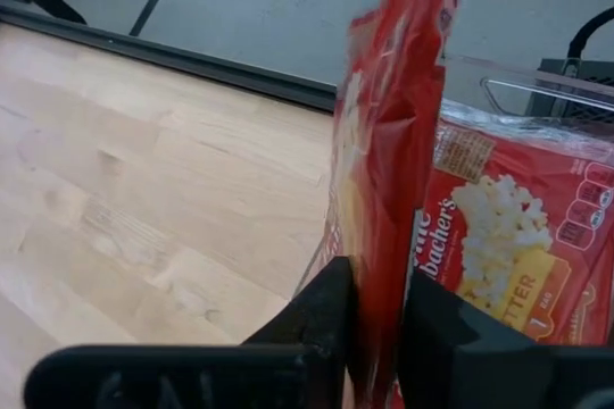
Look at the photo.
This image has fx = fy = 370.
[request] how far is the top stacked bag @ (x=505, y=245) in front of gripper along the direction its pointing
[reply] Around 35 millimetres.
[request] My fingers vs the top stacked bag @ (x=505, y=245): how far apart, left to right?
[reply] Right by 60 millimetres.
